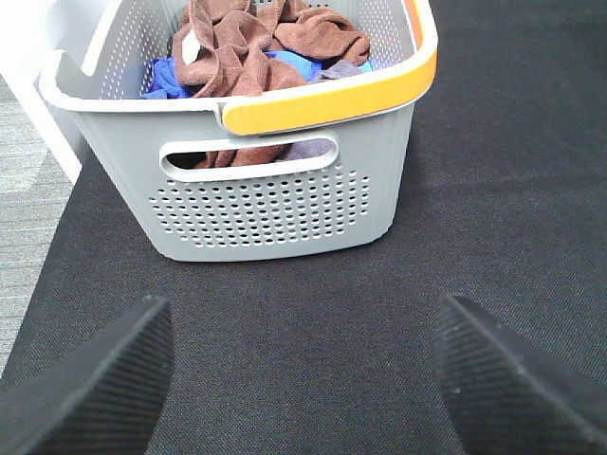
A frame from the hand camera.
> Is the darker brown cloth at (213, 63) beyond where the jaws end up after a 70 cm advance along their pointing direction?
Nope
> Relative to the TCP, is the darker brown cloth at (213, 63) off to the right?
Nope
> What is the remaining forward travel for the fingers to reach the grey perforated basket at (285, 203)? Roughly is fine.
Estimated 0.23 m.
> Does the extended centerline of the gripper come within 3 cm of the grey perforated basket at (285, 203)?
Nope
